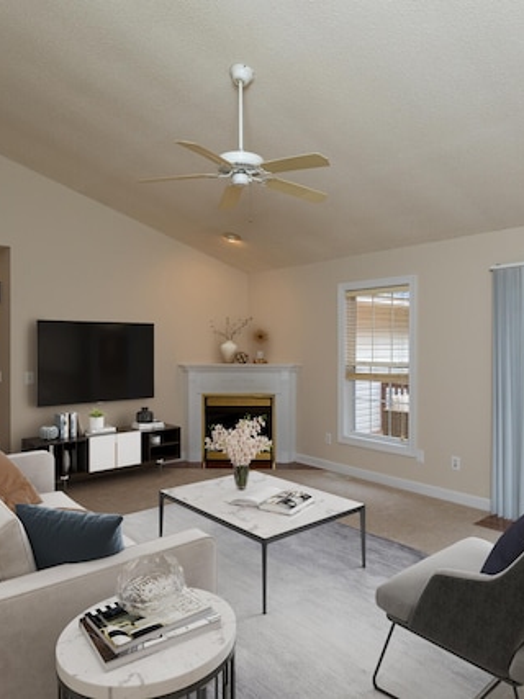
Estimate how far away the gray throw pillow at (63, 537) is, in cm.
193.7
